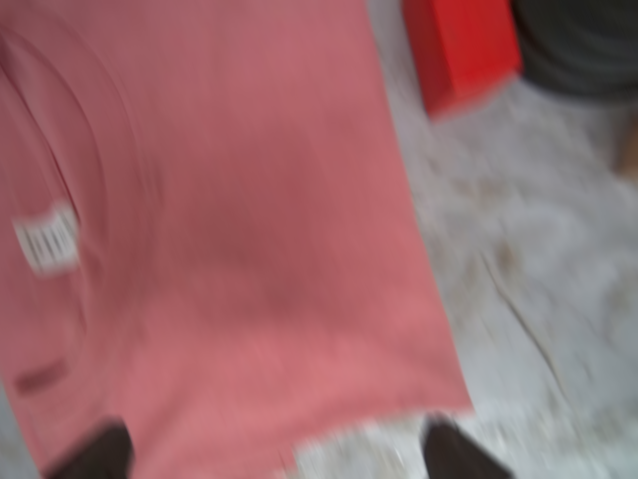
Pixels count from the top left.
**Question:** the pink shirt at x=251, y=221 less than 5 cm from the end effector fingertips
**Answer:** No

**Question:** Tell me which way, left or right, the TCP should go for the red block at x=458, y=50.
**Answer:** Confirmed: right.

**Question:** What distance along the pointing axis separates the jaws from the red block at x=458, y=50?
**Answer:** 8.8 cm along the approach axis.

